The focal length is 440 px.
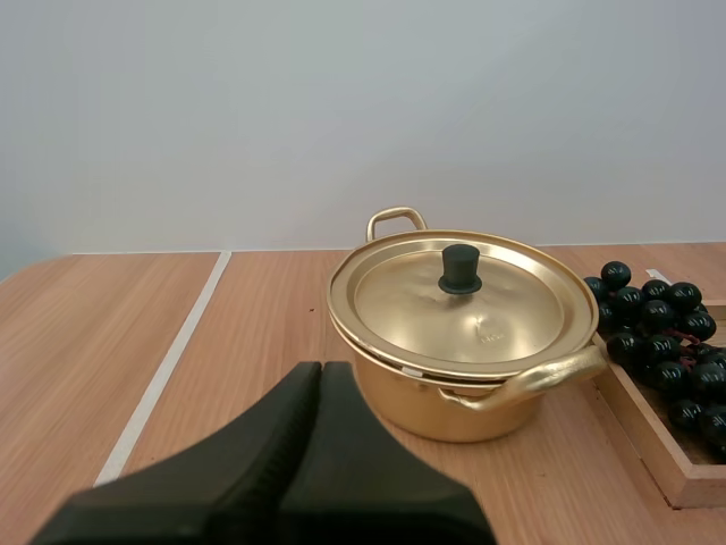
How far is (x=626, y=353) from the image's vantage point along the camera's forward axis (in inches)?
11.22

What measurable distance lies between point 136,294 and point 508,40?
1.376 feet

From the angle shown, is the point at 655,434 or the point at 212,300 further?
the point at 212,300

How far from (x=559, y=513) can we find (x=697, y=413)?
9.6cm

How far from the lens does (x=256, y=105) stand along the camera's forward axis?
0.42m

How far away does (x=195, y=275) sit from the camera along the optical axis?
455 millimetres

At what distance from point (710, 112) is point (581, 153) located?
4.92 inches

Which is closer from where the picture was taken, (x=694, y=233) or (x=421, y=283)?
(x=421, y=283)

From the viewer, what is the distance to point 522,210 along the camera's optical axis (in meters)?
0.48

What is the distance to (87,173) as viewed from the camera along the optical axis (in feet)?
1.48

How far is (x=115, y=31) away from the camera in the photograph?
0.38m

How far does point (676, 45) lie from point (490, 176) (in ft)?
0.64

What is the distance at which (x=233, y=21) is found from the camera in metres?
0.38

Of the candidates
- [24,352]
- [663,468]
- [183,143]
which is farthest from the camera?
[183,143]

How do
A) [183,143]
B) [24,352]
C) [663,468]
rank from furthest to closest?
[183,143]
[24,352]
[663,468]

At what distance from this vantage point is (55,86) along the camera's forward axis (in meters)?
0.41

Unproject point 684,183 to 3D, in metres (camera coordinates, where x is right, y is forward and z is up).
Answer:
(0.335, 0.465, 0.088)

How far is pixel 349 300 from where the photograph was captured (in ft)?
0.93

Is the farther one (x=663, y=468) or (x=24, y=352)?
(x=24, y=352)

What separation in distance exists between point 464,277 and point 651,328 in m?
0.14

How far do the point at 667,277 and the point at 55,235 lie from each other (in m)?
0.65

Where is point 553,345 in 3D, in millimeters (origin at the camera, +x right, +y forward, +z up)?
(100, 240, -43)

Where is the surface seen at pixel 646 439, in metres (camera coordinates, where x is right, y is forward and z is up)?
(0.162, 0.255, -0.101)
